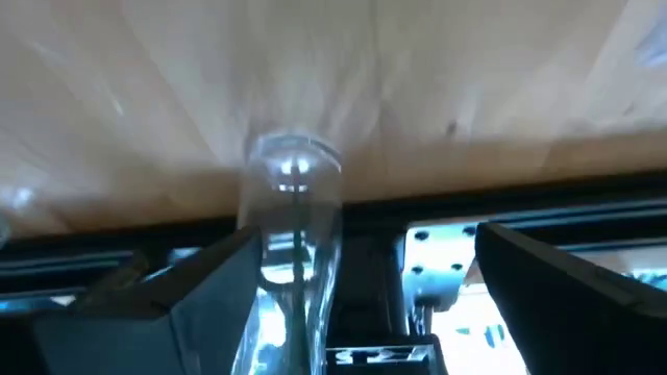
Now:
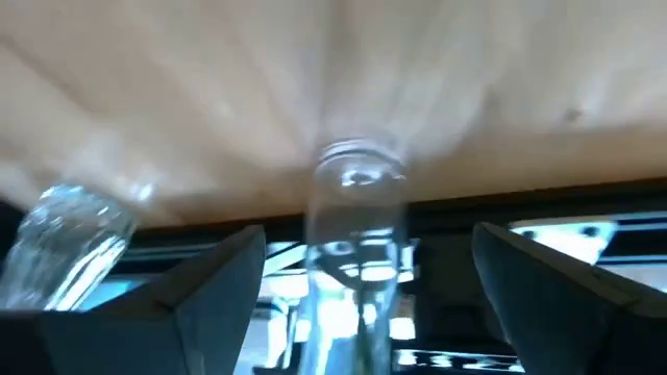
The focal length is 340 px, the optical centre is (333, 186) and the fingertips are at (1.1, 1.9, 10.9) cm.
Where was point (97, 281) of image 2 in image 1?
out of view
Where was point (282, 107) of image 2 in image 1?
[185, 106]
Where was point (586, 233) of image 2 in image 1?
[466, 232]
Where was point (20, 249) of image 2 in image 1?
out of view
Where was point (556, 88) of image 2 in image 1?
[436, 102]
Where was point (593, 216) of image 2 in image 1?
[473, 217]
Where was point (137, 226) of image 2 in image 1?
[8, 236]
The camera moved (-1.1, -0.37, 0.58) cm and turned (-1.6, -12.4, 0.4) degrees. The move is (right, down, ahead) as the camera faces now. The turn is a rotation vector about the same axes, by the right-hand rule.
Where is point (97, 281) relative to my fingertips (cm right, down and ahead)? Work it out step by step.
In image 1: out of view, so can't triangulate
Depth by eye ≈ 24.9 cm
Right of the camera ≈ -17.5 cm
Down from the camera ≈ 7.1 cm
Offset = (right, down, depth) - fingertips = (-17.5, 7.1, 24.9) - (1.1, 1.9, 10.9) = (-18.6, 5.2, 14.0) cm
Would the fingertips close on that exact spot? no
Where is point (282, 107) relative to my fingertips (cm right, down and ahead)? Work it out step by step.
In image 1: (185, 106)
Lens distortion: small, but the point shifts too little to triangulate reliably
Depth by eye ≈ 17.9 cm
Right of the camera = (x - centre x) × depth / focal length = (282 - 333) × 17.9 / 340 = -2.7 cm
Down from the camera = (y - centre y) × depth / focal length = (107 - 186) × 17.9 / 340 = -4.2 cm
Offset = (right, down, depth) - fingertips = (-2.7, -4.2, 17.9) - (1.1, 1.9, 10.9) = (-3.8, -6.1, 7.0) cm
Would the fingertips close on that exact spot? no
